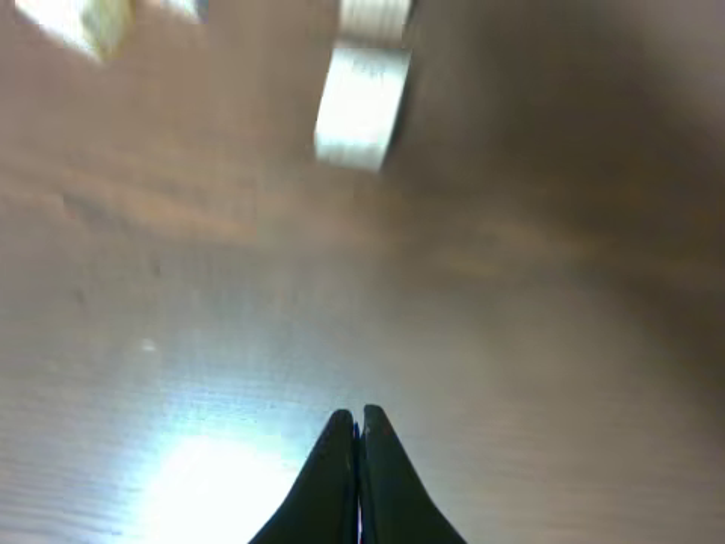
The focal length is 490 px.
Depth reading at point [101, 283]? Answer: 8.5 in
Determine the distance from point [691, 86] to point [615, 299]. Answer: 4.2 in
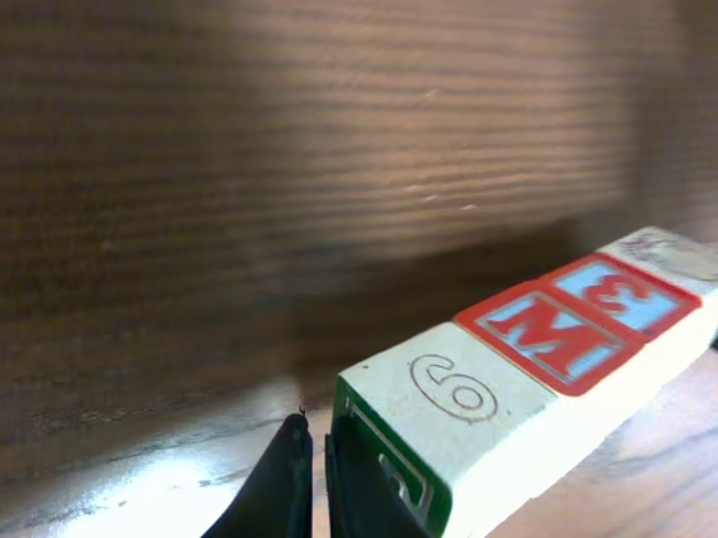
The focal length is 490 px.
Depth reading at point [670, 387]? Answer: 8.3 in
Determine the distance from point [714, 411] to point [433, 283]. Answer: 7.3 in
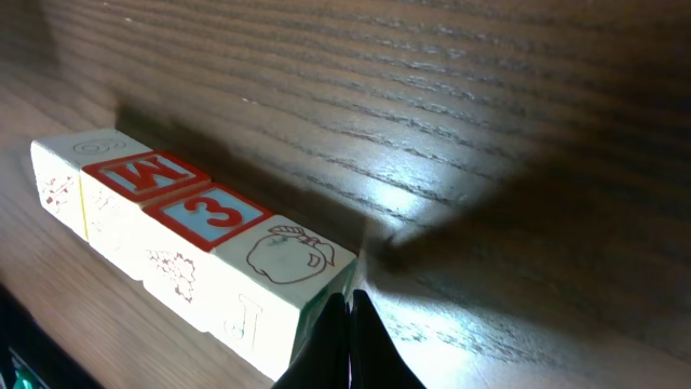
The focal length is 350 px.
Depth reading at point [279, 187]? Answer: 4.4 in
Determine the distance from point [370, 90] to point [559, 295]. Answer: 2.6 in
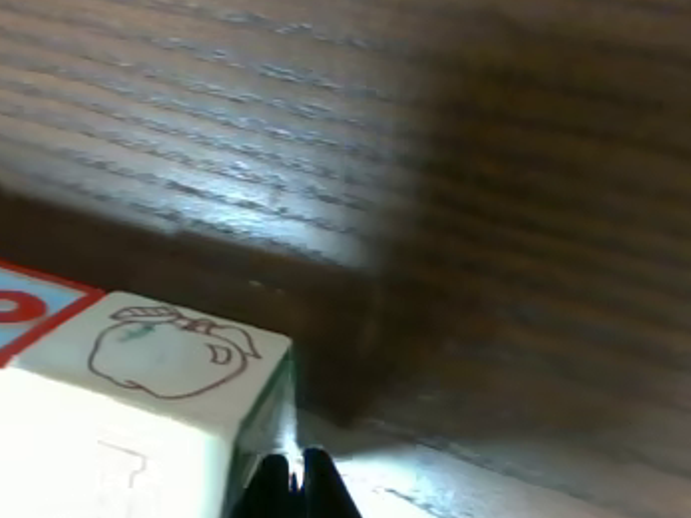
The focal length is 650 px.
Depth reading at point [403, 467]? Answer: 4.0 in
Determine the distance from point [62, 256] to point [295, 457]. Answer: 2.0 in
